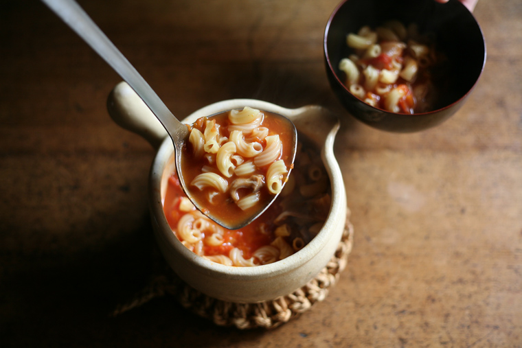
Is the white ceramic pot near x=211, y=270 in excess of 20 centimeters from the lens? (yes/no) Answer: Yes.
Which one is closer to the lens, the woven straw trivet or point x=211, y=95, in this image? Answer: The closer one is the woven straw trivet.
Compute the depth of point x=297, y=207 in camera coordinates. (Unit: cm) Answer: Roughly 47.3 centimeters.
Point x=433, y=220 — depth in cm? Answer: That's 52.9 centimeters.
25 centimeters — is point x=395, y=200 closer than that to the camera? (yes/no) Answer: No.
Distance from the woven straw trivet near x=248, y=310 to the white ceramic pot near x=211, y=270 in cm? Answer: Somewhere around 9.6 centimeters.
